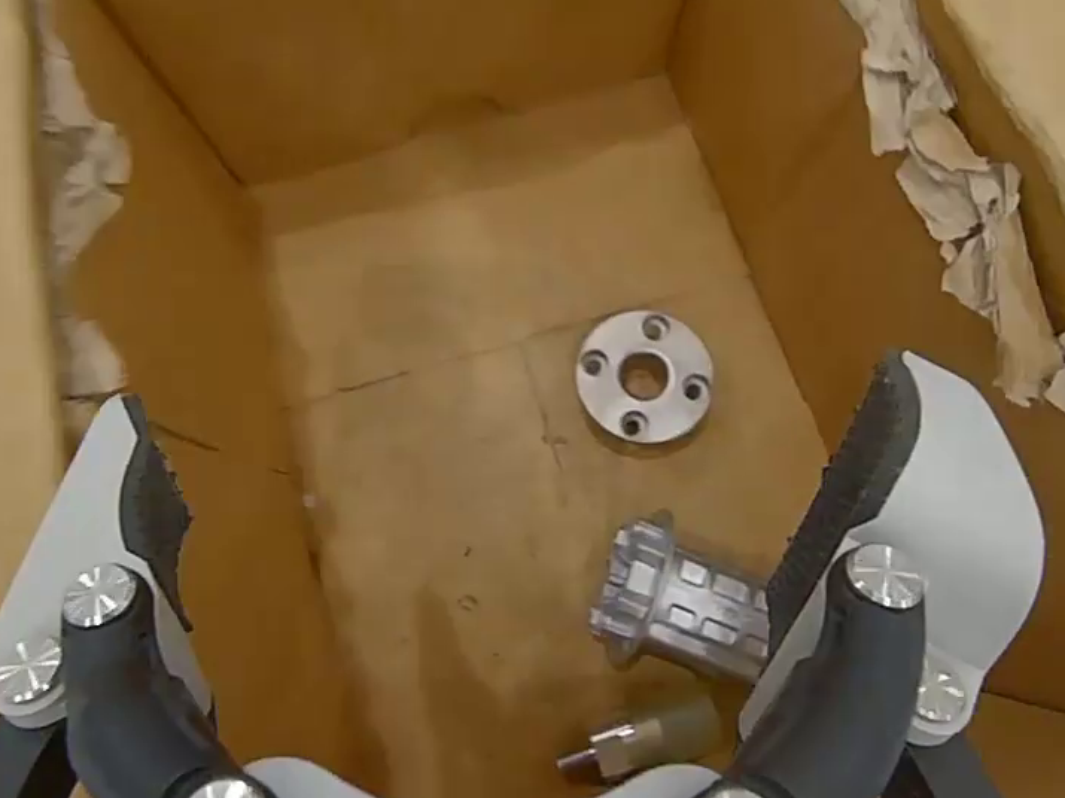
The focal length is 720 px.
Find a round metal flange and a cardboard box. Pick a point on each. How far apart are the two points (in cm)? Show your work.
Round metal flange: pixel (642, 371), depth ≈ 30.5 cm
Cardboard box: pixel (416, 33), depth ≈ 28.5 cm
Difference across the image ≈ 16.5 cm
Depth difference = 30.5 - 28.5 = 2.0 cm
Straight-line distance = √(difference across the image² + depth difference²) = √(16.5² + 2.0²) = 16.6 cm
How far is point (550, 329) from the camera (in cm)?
32.2
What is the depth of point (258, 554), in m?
0.25
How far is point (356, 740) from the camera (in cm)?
27.7
